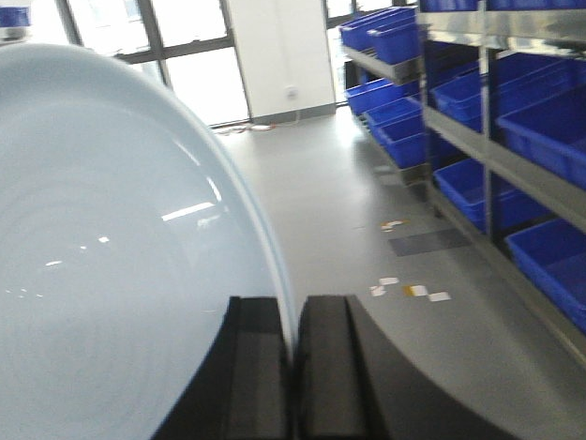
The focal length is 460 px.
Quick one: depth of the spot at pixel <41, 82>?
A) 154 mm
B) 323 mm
A)
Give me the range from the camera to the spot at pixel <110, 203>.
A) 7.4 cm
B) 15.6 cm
B)
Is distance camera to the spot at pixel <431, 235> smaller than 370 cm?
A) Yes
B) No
A)
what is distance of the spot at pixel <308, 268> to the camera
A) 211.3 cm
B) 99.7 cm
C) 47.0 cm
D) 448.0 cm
A)
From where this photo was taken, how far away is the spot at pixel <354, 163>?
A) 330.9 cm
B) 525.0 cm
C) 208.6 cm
A)
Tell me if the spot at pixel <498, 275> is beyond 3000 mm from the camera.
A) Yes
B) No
B)
